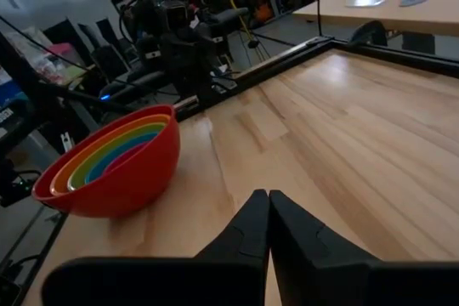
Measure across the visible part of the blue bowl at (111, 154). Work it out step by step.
Real size ≈ 14.4 cm
Edges: (85, 178), (148, 133)
Size in the image = √((148 − 85)² + (178 − 133)²) = 77 px
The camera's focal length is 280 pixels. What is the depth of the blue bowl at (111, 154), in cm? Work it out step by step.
Depth = focal length × real size ÷ size in the image = 280 × 14.4 ÷ 77 = 52.4 cm
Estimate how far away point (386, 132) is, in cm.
37.8
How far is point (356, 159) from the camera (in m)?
0.357
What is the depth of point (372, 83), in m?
0.503
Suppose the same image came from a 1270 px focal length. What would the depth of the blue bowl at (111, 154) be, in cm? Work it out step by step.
Depth = focal length × real size ÷ size in the image = 1270 × 14.4 ÷ 77 = 237.5 cm
